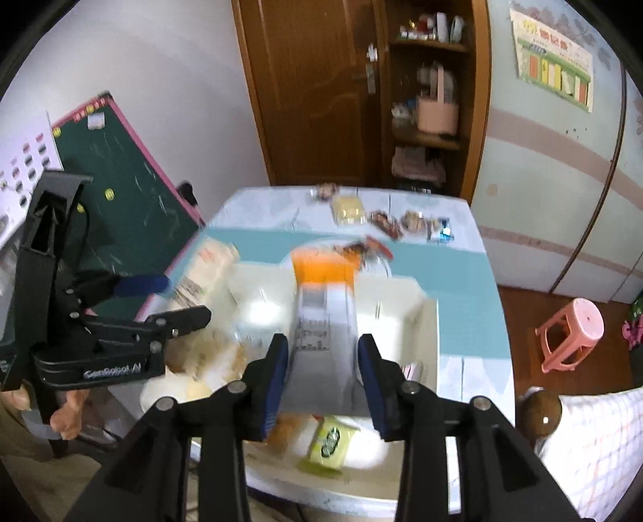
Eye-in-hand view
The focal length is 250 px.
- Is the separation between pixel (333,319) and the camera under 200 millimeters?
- yes
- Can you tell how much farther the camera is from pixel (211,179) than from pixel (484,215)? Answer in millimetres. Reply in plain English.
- Close to 327 millimeters.
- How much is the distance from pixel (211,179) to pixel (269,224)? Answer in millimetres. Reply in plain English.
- Roughly 924 millimeters in a straight line.
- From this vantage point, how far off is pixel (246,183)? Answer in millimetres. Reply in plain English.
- Estimated at 1515 millimeters.
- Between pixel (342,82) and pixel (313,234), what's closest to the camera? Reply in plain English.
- pixel (313,234)
